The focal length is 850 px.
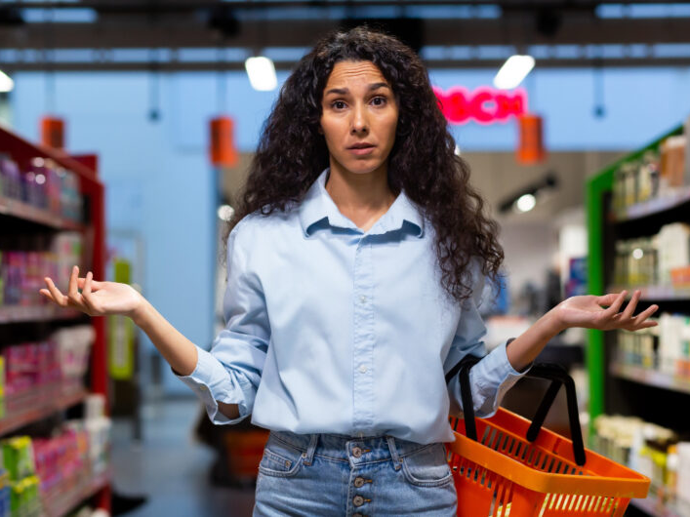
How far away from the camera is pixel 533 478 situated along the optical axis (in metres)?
1.63

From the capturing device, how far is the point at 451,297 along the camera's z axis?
1.90m

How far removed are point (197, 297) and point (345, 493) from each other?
12.1m

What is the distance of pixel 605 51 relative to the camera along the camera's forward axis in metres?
10.6

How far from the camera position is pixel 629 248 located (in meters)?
4.84

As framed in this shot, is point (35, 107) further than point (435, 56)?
Yes

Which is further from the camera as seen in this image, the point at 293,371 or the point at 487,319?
the point at 487,319

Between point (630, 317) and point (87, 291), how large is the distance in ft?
3.48

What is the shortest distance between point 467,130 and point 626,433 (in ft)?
28.4

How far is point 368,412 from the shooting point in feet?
5.74

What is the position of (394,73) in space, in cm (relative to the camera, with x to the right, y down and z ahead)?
(11, -42, 192)

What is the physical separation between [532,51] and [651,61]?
1428 millimetres

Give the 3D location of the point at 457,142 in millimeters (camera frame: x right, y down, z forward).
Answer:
(277, -285, 2095)

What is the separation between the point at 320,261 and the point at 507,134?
11710 millimetres

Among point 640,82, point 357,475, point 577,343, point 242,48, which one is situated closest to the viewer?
point 357,475

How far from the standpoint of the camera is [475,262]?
1.99m

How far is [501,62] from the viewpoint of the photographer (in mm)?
10318

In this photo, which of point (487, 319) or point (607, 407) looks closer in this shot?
point (607, 407)

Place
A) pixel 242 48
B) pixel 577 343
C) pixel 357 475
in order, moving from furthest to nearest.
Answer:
pixel 242 48 > pixel 577 343 > pixel 357 475

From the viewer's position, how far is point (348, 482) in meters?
1.74

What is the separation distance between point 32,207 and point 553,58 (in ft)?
25.2

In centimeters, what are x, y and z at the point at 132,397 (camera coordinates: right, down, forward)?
(-266, 174, 1066)

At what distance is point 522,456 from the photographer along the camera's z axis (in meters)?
2.14
